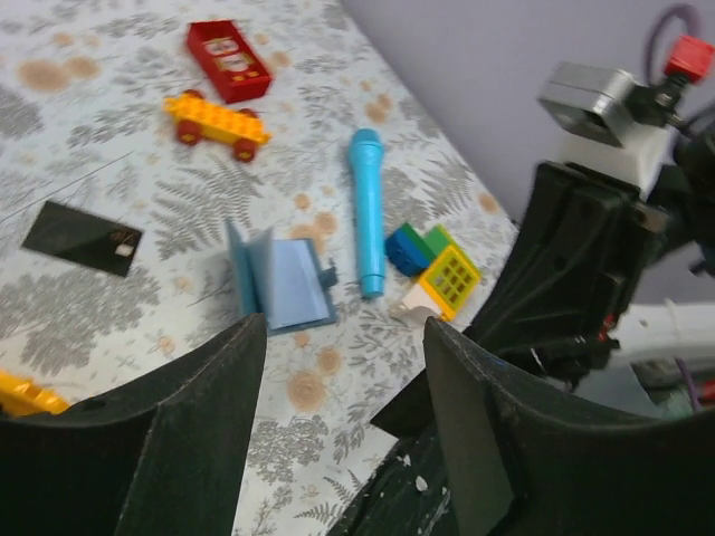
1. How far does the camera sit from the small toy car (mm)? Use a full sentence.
The distance from the camera to the small toy car is 485 mm.
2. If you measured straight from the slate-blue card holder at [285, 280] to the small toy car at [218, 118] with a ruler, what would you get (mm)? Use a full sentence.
The segment joining the slate-blue card holder and the small toy car has a length of 196 mm.
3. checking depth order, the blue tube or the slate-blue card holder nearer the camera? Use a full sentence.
Out of the blue tube and the slate-blue card holder, closest to the camera is the slate-blue card holder.
